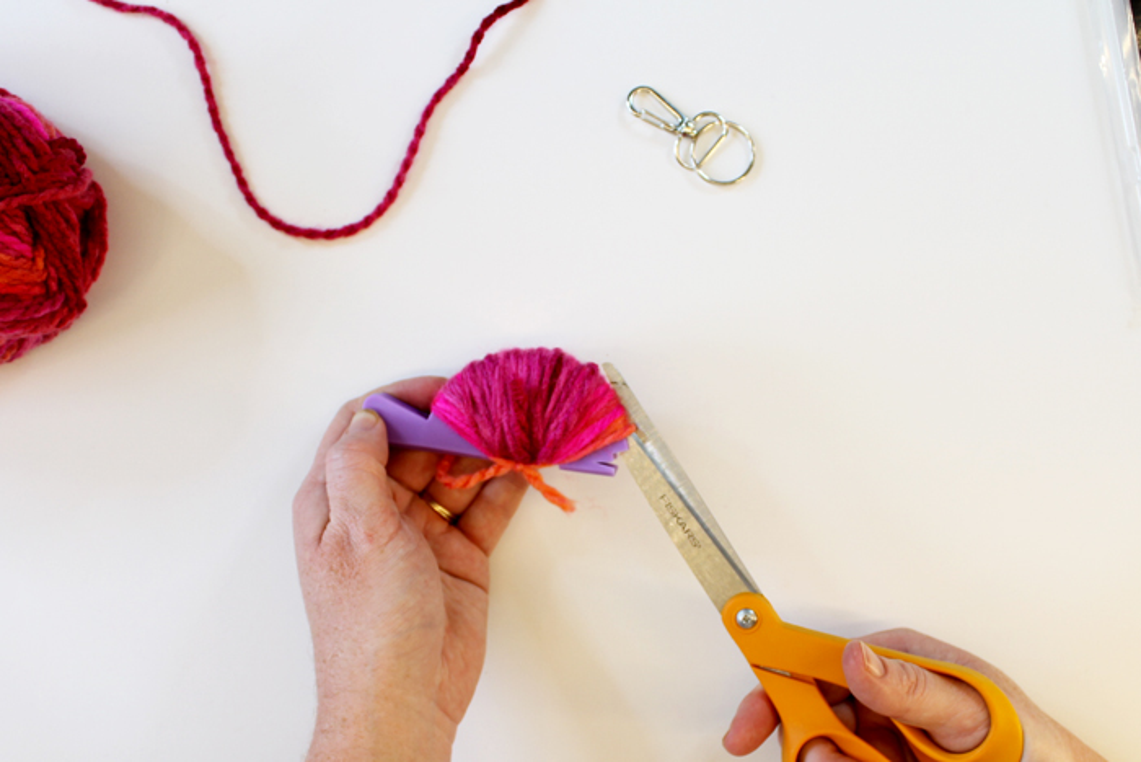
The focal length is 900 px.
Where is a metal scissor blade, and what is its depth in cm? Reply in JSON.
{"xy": [678, 506], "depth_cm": 34.9}
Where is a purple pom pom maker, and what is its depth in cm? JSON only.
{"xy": [452, 443], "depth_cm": 35.4}
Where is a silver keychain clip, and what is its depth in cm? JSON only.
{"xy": [691, 132], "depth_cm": 39.2}
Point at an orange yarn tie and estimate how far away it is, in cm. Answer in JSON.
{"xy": [499, 472], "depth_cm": 34.9}
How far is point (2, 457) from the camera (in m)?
0.390
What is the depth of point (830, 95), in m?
0.394
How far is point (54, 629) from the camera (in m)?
0.391
